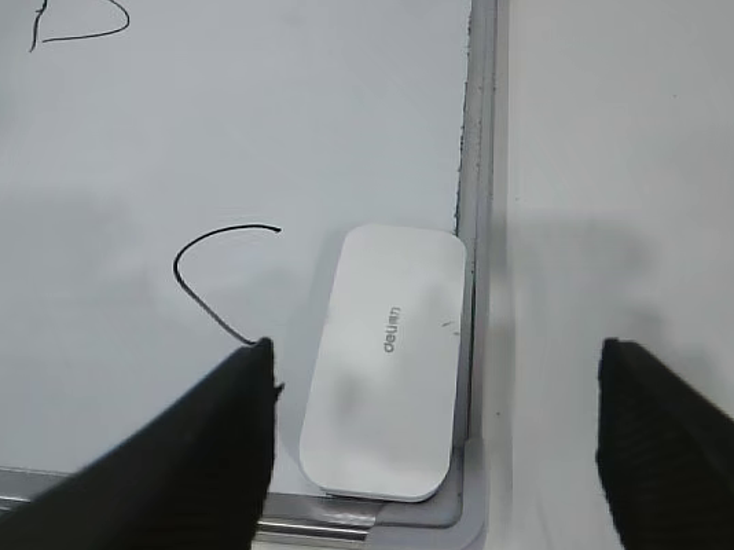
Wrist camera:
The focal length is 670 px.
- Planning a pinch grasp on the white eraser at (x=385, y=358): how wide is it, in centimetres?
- 6.0 centimetres
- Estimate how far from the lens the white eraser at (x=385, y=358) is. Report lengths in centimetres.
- 28.9 centimetres
